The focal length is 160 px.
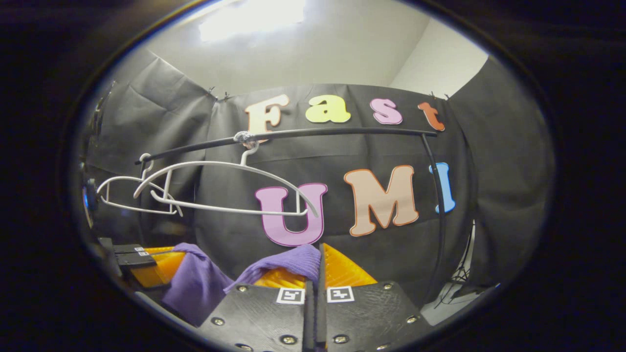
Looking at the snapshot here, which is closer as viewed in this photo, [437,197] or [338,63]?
[437,197]

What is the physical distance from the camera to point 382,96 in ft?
2.763

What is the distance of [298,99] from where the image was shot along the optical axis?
0.818 metres

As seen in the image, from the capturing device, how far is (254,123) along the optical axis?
2.453 feet

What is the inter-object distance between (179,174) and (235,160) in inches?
12.05

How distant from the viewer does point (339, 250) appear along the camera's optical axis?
55.4 cm

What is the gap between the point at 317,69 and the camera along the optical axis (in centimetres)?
161.3

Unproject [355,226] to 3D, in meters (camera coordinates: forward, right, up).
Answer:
(0.569, 0.159, -0.203)

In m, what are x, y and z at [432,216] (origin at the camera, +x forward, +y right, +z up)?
(0.565, 0.559, -0.194)

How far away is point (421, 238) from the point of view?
0.541m

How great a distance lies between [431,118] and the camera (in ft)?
2.519

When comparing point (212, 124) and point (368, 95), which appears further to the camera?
point (368, 95)

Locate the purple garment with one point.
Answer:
(288, 261)

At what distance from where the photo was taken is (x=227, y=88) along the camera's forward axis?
5.239 ft

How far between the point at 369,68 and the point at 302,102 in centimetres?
176.1

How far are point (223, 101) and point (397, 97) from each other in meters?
1.199

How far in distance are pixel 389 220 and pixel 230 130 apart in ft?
3.067
